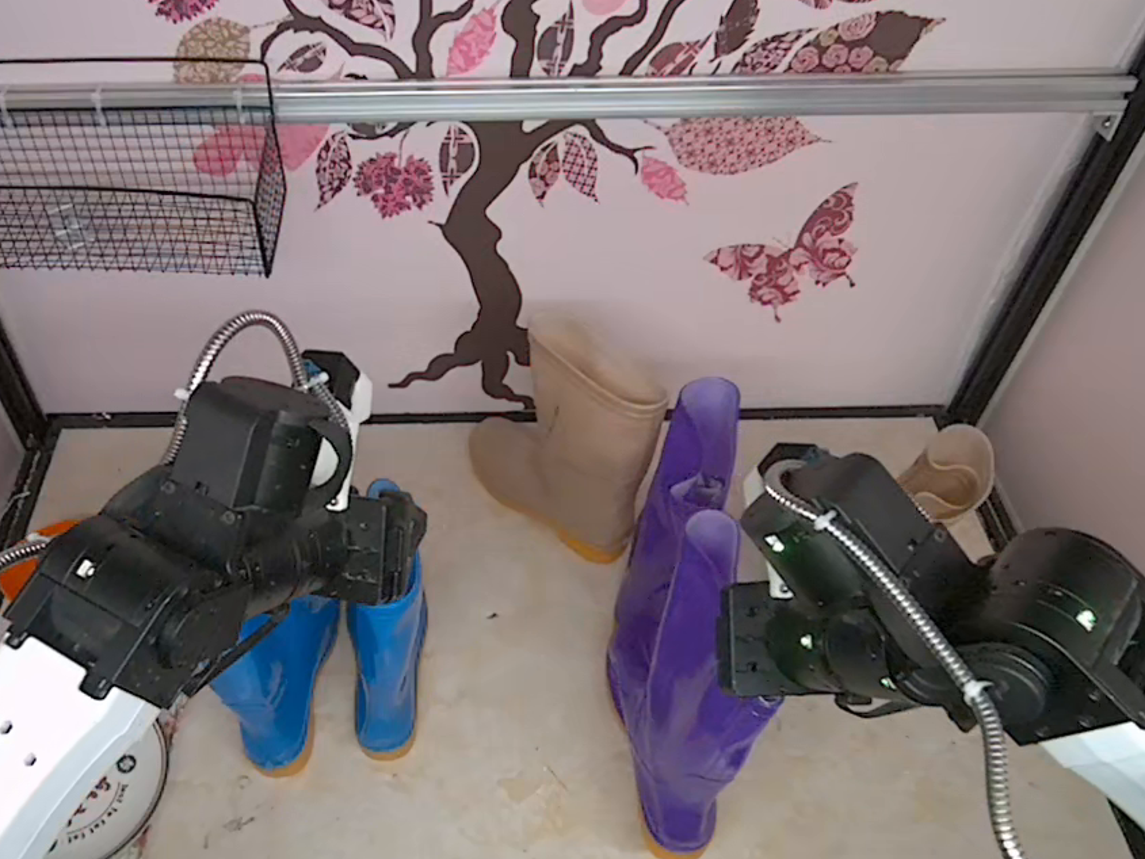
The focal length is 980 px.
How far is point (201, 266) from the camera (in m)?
0.90
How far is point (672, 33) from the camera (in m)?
0.92
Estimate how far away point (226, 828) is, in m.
0.90
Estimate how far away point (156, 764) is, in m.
0.91
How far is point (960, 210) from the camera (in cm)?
109.0
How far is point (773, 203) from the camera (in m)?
1.06
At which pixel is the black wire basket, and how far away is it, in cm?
(52, 197), 123.6 cm
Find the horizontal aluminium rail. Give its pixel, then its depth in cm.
(7, 102), 91.9 cm
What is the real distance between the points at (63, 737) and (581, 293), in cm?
88.0
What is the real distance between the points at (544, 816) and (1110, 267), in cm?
81.1
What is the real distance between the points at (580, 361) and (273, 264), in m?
0.30
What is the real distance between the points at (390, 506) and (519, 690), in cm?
45.3
